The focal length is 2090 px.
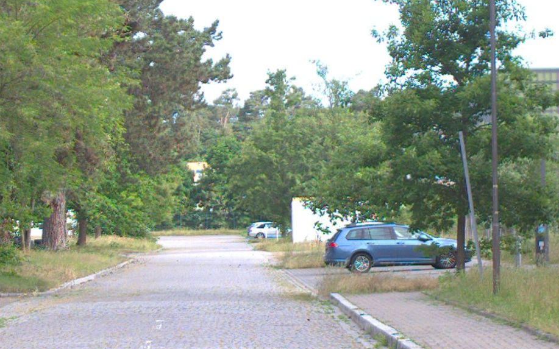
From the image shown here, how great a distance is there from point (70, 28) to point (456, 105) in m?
9.03

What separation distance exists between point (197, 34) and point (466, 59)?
36.5 meters

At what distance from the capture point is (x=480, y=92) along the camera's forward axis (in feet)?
138

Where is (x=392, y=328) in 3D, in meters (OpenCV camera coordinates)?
(1.55, 2.10, 28.75)

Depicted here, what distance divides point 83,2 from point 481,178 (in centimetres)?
952

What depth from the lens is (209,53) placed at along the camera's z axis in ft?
259

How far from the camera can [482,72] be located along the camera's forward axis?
4341 cm

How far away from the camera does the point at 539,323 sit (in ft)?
86.5

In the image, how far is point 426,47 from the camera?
44328mm

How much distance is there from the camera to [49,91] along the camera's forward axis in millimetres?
44501

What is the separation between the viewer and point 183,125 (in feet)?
258

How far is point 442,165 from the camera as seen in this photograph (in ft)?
136

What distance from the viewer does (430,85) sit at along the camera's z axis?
42.8 meters

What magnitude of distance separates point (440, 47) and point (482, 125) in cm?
183

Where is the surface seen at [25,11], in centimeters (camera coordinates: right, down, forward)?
(-585, -373, 4816)

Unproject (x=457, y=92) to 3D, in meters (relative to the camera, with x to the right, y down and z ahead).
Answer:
(3.62, -1.65, 42.83)
